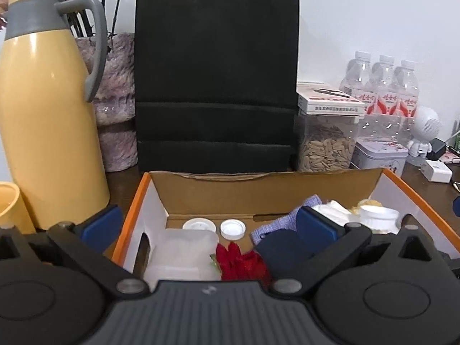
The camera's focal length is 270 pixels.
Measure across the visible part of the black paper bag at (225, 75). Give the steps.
Real size ≈ 25.3 cm
Edges: (134, 75), (296, 75)
Size in pixels = 296 − 134 = 162 px
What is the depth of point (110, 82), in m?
0.400
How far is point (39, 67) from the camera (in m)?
0.246
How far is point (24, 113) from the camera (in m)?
0.247
